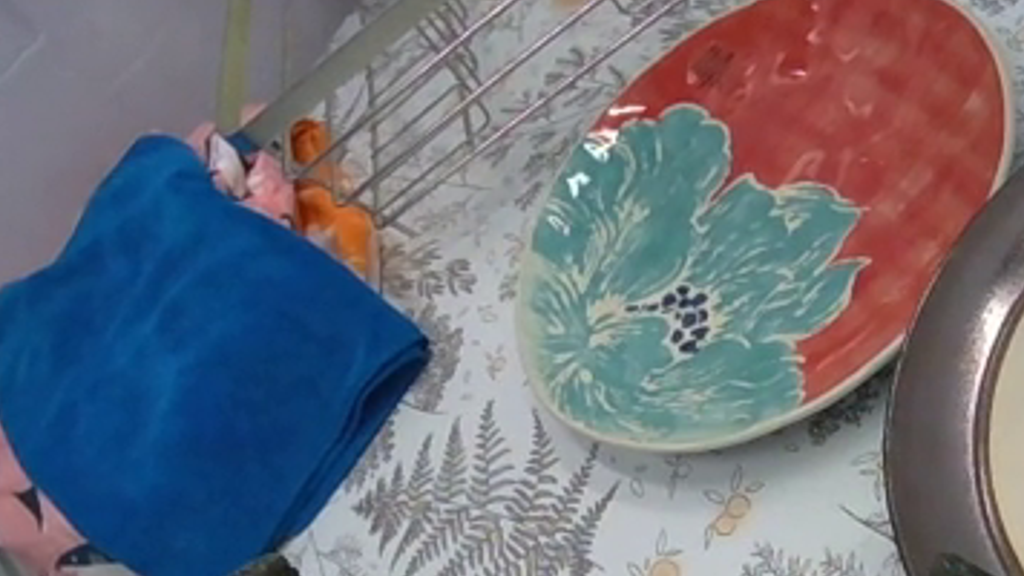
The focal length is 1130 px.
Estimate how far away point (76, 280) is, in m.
0.634
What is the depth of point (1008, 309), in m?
0.335
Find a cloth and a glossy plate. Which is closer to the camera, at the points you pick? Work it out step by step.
Cloth: pixel (199, 370), depth ~ 55.1 cm
Glossy plate: pixel (743, 234), depth ~ 45.1 cm
Comparison: 45.1 < 55.1
Closer: glossy plate
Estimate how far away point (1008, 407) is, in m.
0.326
